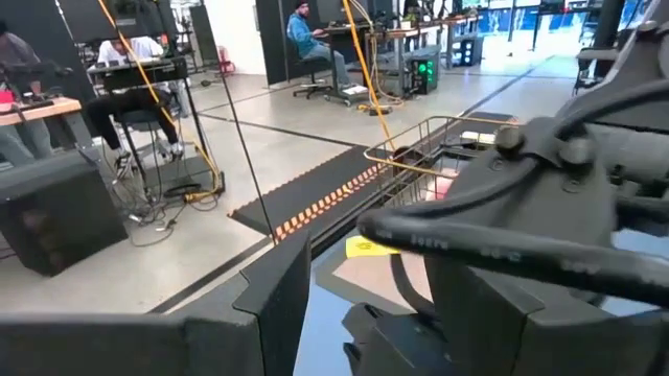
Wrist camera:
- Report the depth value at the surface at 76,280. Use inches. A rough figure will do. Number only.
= 74
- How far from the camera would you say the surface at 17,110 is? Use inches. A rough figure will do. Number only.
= 77
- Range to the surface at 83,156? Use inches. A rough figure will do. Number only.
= 79
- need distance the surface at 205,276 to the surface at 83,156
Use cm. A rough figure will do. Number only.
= 107
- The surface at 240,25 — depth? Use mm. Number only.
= 5995
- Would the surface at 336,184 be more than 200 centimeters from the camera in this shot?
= yes
